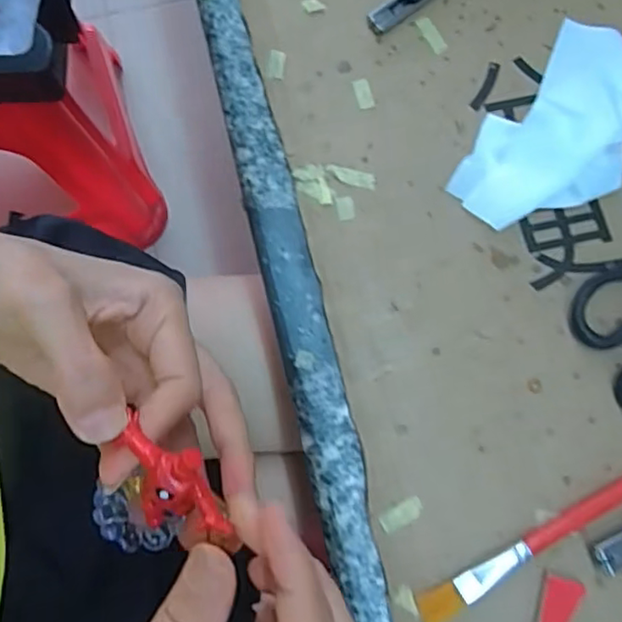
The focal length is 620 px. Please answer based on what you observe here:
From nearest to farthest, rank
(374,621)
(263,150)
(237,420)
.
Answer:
(237,420), (374,621), (263,150)

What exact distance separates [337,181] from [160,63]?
41.99 inches

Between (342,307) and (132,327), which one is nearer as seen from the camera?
(132,327)

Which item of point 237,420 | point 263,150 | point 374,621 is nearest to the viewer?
point 237,420

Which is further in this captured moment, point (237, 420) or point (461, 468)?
point (461, 468)

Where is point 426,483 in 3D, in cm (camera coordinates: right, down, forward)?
(4.9, 7.1, 27.3)

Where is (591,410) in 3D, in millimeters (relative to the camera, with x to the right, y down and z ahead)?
(124, 42, 282)

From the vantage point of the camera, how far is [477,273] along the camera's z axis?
0.286m

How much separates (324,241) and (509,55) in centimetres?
14.1

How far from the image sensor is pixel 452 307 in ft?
0.929

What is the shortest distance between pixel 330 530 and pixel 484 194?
0.540 ft

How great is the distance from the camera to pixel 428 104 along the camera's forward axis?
0.298 metres

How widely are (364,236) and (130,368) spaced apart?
119mm

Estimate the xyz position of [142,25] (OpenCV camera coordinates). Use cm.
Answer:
(-33.3, -56.7, 115.1)

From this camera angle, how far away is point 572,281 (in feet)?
0.947

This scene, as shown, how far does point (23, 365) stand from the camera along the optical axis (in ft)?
0.853

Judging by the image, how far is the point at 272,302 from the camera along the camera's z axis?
28.9cm

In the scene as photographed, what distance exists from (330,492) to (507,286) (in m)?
0.122

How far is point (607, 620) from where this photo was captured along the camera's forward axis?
268 millimetres

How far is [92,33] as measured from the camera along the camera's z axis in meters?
0.960

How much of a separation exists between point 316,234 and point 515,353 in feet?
0.343

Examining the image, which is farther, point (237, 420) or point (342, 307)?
point (342, 307)

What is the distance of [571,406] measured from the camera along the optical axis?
0.923ft
